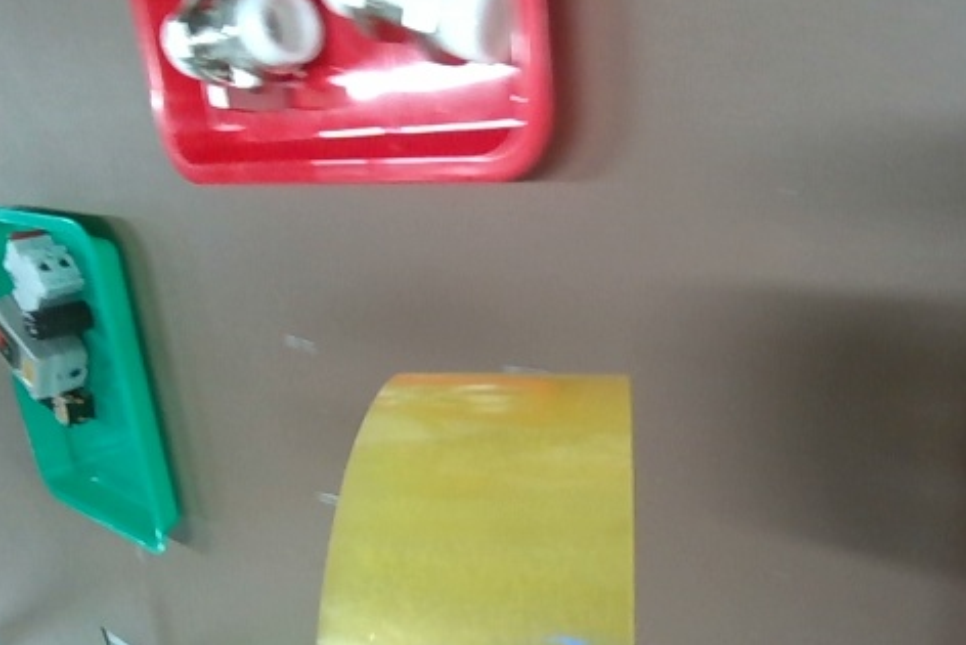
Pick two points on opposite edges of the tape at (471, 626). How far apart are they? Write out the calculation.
Actual size ≈ 5.4 cm
Edges: (320, 626), (633, 626)
Size in the image = 633 - 320 = 313 px
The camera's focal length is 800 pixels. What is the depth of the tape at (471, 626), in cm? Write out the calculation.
Distance = focal length · actual size / size in the image = 800 · 5.4 / 313 = 13.8 cm
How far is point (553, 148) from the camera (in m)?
0.40
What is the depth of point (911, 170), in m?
0.30
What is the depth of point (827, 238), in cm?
33.3
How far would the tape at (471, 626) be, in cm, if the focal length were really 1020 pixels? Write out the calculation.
Distance = focal length · actual size / size in the image = 1020 · 5.4 / 313 = 17.6 cm
